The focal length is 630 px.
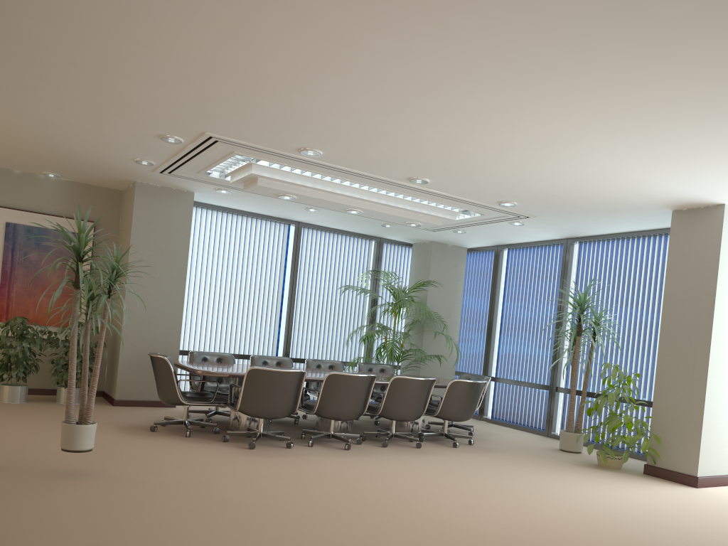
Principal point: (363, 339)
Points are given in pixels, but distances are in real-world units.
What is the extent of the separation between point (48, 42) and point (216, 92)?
1170 mm

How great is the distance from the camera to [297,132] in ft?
18.6

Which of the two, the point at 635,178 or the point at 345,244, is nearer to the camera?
the point at 635,178

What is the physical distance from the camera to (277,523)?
4.09 meters

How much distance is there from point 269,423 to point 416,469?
6.89 ft

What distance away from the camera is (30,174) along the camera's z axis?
8.58 meters

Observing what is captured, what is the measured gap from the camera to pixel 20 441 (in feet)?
18.8

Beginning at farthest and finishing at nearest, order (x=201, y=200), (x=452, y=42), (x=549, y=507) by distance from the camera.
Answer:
(x=201, y=200) > (x=549, y=507) > (x=452, y=42)

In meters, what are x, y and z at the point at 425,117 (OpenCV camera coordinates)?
(0.49, -1.76, 4.97)

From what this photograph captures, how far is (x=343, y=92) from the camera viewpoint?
4.62 meters

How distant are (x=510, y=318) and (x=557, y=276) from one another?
3.82 feet

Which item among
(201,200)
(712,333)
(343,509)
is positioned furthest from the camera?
(201,200)

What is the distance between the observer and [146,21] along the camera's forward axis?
3798mm

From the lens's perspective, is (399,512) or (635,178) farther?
(635,178)

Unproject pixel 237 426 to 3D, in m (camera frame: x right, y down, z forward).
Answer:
(-1.48, 1.02, 7.30)

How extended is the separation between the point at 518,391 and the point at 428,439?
2800 millimetres

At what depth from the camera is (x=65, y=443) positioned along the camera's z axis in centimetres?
468

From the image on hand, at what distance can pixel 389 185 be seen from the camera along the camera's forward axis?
726 cm

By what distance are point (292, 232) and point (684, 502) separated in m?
6.99

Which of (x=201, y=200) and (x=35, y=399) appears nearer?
(x=35, y=399)

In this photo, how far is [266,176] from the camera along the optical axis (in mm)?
7036

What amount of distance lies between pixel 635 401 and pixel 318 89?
606 centimetres

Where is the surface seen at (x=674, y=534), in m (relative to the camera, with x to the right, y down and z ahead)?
(2.35, 1.48, 4.75)
